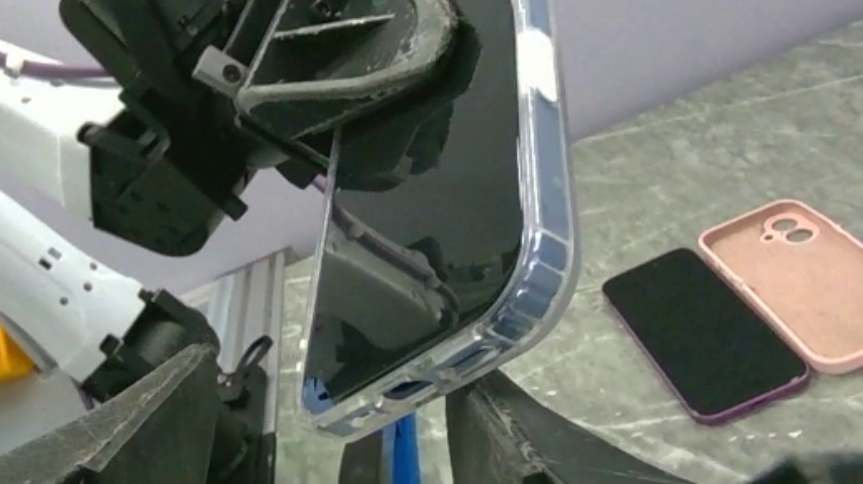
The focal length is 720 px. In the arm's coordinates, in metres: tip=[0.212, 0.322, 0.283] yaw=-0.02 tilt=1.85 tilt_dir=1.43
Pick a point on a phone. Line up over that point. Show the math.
Phone: pixel (441, 192)
Going straight down, the gripper lands at: (332, 361)
Gap right in the picture ≈ 0.033 m
Gap up in the picture ≈ 0.009 m
Picture right, in the arm's axes = (cos(yaw), sin(yaw)) = (cos(-0.02), sin(-0.02)) = (1.000, -0.020)
Picture up, in the arm's axes = (-sin(yaw), cos(yaw)) = (0.020, 1.000)
Move = gap right × picture right + gap up × picture up = 0.033 × (1.000, -0.020) + 0.009 × (0.020, 1.000) = (0.033, 0.008) m
Goal = tip + move = (0.212, 0.322) + (0.033, 0.008) = (0.245, 0.330) m
Distance to move = √(0.033² + 0.008²) = 0.034 m
Lined up already (within 0.02 m)? 0.034 ≥ 0.02, so no
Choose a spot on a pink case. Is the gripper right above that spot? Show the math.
Pink case: pixel (827, 283)
Going straight down, the gripper lands at: (332, 361)
Gap right in the picture ≈ 0.211 m
Gap up in the picture ≈ 0.262 m
Picture right, in the arm's axes = (cos(yaw), sin(yaw)) = (cos(-0.02), sin(-0.02)) = (1.000, -0.020)
Picture up, in the arm's axes = (-sin(yaw), cos(yaw)) = (0.020, 1.000)
Move = gap right × picture right + gap up × picture up = 0.211 × (1.000, -0.020) + 0.262 × (0.020, 1.000) = (0.216, 0.258) m
Goal = tip + move = (0.212, 0.322) + (0.216, 0.258) = (0.428, 0.580) m
Distance to move = √(0.216² + 0.258²) = 0.336 m
Lined up (within 0.02 m)? 0.336 ≥ 0.02, so no
